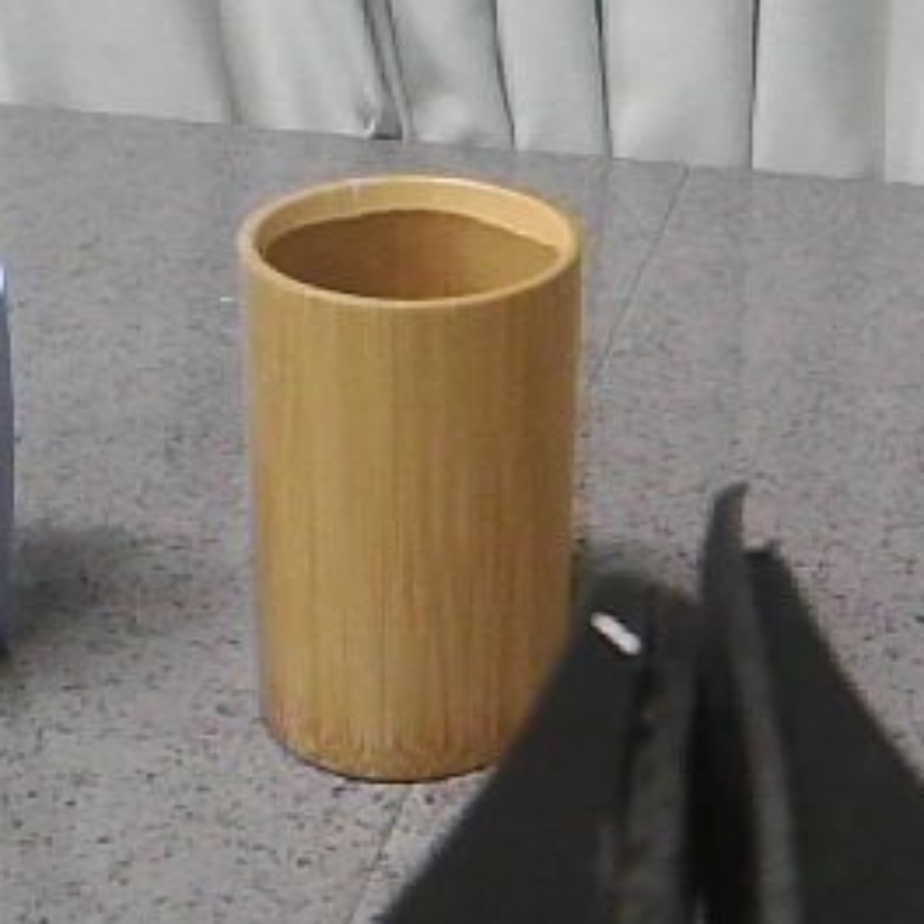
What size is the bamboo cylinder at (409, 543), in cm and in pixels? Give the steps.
Actual size: about 15.1 cm
Endpoints: (409, 176), (409, 778)
Size in the image = 778 - 176 = 602 px
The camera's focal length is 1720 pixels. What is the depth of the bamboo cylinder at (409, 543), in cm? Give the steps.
Distance from the camera = focal length * actual size / size in the image = 1720 * 15.1 / 602 = 43.1 cm
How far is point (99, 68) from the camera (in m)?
0.882
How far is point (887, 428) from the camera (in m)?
0.602
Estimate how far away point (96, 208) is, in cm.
76.9
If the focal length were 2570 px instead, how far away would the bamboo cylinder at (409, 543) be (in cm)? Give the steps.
Distance from the camera = focal length * actual size / size in the image = 2570 * 15.1 / 602 = 64.5 cm
